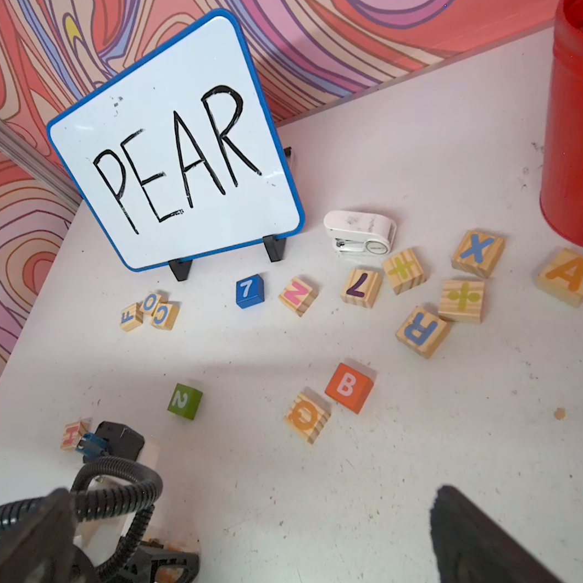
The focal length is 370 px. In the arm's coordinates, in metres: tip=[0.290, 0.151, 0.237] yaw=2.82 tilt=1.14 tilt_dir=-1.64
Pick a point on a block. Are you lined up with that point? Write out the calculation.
Block: pixel (572, 276)
Where the gripper would land, going straight down: (415, 552)
Gap right in the picture ≈ 0.151 m
Gap up in the picture ≈ 0.159 m
Picture right, in the arm's axes = (cos(yaw), sin(yaw)) = (cos(2.82), sin(2.82)) = (-0.949, 0.316)
Picture up, in the arm's axes = (-sin(yaw), cos(yaw)) = (-0.316, -0.949)
Move = gap right × picture right + gap up × picture up = 0.151 × (-0.949, 0.316) + 0.159 × (-0.316, -0.949) = (-0.194, -0.103) m
New position = tip + move = (0.290, 0.151) + (-0.194, -0.103) = (0.096, 0.048) m
Distance to move = √((-0.194)² + (-0.103)²) = 0.220 m
Lined up (within 0.02 m)? 0.220 ≥ 0.02, so no
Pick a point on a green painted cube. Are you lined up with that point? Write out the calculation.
Green painted cube: pixel (184, 404)
Where the gripper would land, going straight down: (415, 552)
Gap right in the picture ≈ -0.211 m
Gap up in the picture ≈ 0.130 m
Picture right, in the arm's axes = (cos(yaw), sin(yaw)) = (cos(2.82), sin(2.82)) = (-0.949, 0.316)
Picture up, in the arm's axes = (-sin(yaw), cos(yaw)) = (-0.316, -0.949)
Move = gap right × picture right + gap up × picture up = -0.211 × (-0.949, 0.316) + 0.130 × (-0.316, -0.949) = (0.159, -0.190) m
New position = tip + move = (0.290, 0.151) + (0.159, -0.190) = (0.449, -0.039) m
Distance to move = √(0.159² + (-0.190)²) = 0.248 m
Lined up (within 0.02 m)? 0.248 ≥ 0.02, so no
